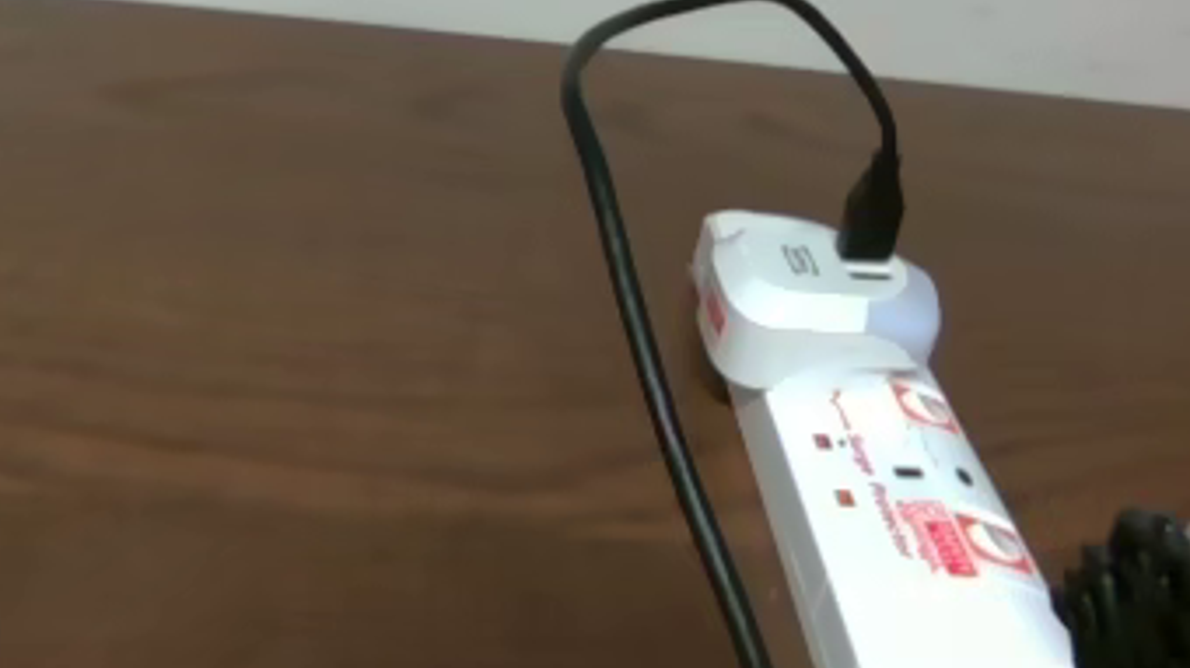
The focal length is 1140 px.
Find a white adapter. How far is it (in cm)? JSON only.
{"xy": [918, 592], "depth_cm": 27.5}
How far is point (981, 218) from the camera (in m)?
0.490
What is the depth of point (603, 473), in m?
0.336
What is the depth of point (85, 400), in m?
0.340
